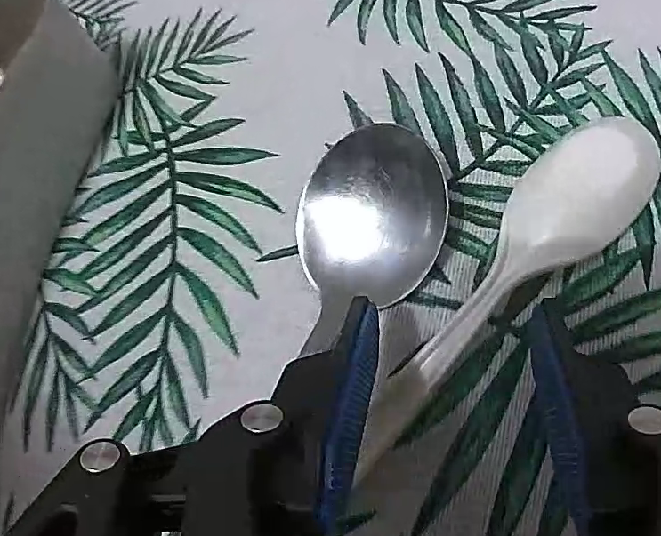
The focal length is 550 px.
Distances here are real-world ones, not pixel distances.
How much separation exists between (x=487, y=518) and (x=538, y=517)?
1.2cm

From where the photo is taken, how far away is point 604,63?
151 mm

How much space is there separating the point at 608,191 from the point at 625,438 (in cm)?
7.8

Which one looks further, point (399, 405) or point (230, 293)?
point (230, 293)

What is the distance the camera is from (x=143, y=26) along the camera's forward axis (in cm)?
22.9

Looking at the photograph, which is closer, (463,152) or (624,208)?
(624,208)

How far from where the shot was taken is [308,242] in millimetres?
155

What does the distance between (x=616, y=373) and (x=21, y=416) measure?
0.625ft

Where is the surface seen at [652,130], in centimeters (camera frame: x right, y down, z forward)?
(9.5, -3.9, 13.9)

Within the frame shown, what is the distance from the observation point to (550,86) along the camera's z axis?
0.505ft

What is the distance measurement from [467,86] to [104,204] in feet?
0.447

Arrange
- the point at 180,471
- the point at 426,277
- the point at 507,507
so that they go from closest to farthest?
the point at 180,471 < the point at 507,507 < the point at 426,277

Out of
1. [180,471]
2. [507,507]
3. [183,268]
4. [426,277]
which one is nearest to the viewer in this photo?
[180,471]

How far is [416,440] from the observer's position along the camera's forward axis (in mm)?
133

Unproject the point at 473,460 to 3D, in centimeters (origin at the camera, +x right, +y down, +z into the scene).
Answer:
(3.3, 4.8, 12.6)

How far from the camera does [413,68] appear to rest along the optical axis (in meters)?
0.172

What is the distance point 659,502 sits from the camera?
0.059 metres

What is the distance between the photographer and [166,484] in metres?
0.080

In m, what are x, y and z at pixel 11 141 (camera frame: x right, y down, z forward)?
(-0.114, -0.038, 0.166)

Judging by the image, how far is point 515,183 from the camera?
0.481 ft

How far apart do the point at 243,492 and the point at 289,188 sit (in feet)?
0.367

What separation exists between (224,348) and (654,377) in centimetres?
11.7
